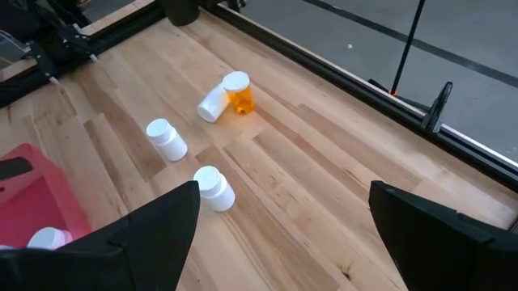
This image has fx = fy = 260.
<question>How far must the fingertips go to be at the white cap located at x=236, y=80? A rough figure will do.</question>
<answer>355 mm</answer>
